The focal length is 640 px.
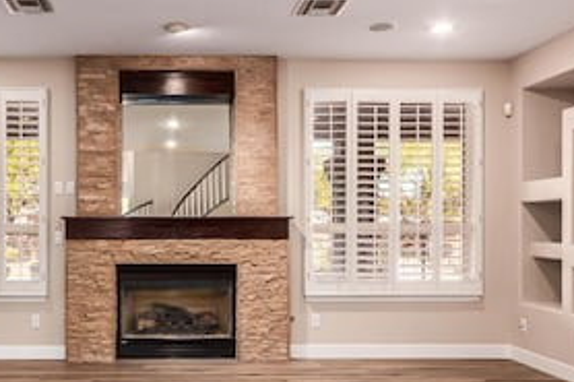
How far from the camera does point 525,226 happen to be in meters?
6.28

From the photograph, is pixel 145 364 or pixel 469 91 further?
pixel 469 91

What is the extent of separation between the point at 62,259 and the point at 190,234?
1195 mm

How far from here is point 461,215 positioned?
6307mm

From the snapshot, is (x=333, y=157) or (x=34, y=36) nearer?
(x=34, y=36)

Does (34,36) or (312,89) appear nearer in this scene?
(34,36)

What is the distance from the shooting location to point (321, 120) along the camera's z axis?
20.0 feet

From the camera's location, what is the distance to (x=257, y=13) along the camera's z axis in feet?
15.6

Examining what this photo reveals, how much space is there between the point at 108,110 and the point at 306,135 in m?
1.82

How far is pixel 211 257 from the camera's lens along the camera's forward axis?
5.74 meters

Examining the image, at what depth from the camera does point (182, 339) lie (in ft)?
18.8

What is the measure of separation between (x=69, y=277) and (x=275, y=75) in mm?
2613

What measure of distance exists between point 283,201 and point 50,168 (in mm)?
2170

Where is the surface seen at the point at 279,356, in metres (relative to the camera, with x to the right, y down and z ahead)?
(-0.08, 1.49, 5.77)

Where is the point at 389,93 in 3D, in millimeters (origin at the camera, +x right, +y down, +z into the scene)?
(887, -872, 6203)

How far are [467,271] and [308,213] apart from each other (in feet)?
5.12

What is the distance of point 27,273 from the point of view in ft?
18.1

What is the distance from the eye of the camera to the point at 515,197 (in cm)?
638

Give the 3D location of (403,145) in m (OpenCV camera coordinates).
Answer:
(1.02, -0.40, 6.21)

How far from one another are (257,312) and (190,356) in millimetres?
719

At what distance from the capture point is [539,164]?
6.30 metres
